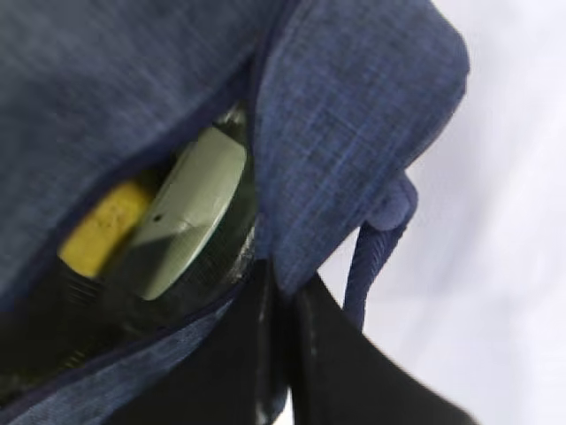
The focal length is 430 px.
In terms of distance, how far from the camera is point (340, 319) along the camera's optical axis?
86mm

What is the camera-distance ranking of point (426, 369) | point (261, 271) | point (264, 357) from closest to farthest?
point (264, 357) < point (261, 271) < point (426, 369)

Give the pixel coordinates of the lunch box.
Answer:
(190,208)

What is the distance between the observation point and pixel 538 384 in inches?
13.00

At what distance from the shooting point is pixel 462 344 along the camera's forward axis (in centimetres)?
33.1

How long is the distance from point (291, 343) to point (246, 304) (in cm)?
1.9

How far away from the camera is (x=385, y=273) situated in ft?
1.10

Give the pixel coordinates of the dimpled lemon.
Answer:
(103, 227)

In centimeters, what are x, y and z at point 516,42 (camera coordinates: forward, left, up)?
(35.6, -18.9, 12.5)

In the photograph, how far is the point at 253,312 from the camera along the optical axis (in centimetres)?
8.7

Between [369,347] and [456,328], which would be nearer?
[369,347]

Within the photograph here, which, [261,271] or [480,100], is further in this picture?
[480,100]

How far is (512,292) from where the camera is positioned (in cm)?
33.6

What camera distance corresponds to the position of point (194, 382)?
0.07 meters

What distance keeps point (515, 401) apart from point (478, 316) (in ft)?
0.22

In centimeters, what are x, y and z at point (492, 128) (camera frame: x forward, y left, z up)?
(34.8, -16.5, 5.4)

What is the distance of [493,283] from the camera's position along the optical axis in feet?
1.10

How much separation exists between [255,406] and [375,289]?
287 millimetres

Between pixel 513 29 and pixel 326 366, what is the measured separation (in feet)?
1.23
